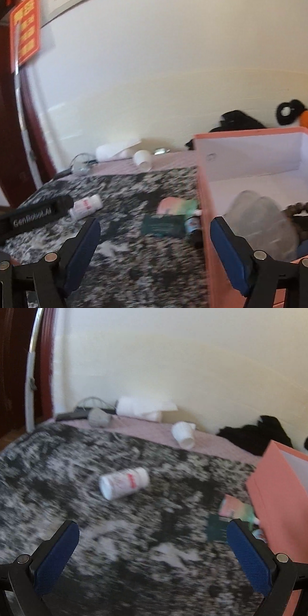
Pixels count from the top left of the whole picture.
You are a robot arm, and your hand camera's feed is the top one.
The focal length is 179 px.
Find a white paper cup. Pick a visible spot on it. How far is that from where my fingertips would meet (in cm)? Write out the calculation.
Where the fingertips would meet: at (156, 222), depth ≈ 12.9 cm
White paper cup: at (143, 158), depth ≈ 55.7 cm
Ahead = object depth - fingertip depth = 55.7 - 12.9 = 42.8 cm
Right of the fingertips ≈ -3.8 cm
Down from the fingertips ≈ -8.3 cm
Straight-line distance = sqrt(ahead^2 + right^2 + down^2) = sqrt(42.8^2 + (-3.8)^2 + (-8.3)^2) = 43.8 cm
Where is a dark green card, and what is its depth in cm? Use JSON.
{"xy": [162, 225], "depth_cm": 33.1}
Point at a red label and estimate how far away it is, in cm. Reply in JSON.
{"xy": [86, 205], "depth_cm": 39.6}
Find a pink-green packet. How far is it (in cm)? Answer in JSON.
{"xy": [176, 205], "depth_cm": 37.1}
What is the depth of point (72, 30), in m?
0.568
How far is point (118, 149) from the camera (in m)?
0.693
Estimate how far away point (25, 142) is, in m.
0.788
